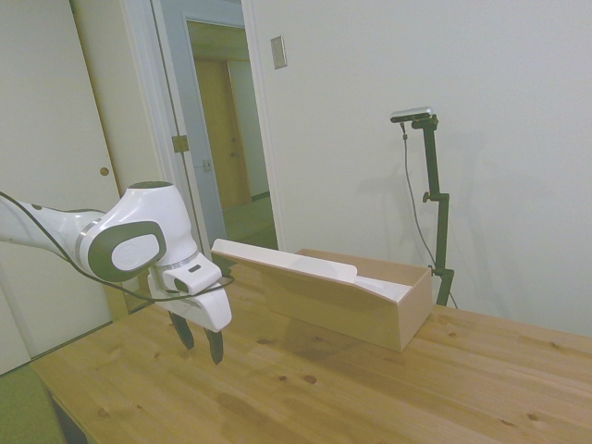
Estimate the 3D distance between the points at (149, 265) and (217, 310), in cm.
13.2
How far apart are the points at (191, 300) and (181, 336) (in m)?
0.14
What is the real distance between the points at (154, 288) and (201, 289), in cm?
16.5
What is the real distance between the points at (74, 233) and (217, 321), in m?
0.26
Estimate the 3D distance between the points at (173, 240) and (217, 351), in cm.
22.9
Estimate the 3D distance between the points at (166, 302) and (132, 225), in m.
0.21
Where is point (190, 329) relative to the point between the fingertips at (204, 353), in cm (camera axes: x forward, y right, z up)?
1.7, -3.4, 4.2
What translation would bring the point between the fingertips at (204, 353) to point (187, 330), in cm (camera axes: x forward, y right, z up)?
1.2, -3.8, 4.2
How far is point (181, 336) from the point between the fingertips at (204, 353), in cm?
5.8
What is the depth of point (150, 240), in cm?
54.5
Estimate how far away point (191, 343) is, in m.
0.74
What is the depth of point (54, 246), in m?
0.56
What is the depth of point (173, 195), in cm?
58.7
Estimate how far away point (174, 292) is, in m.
0.63
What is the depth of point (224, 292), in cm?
61.5
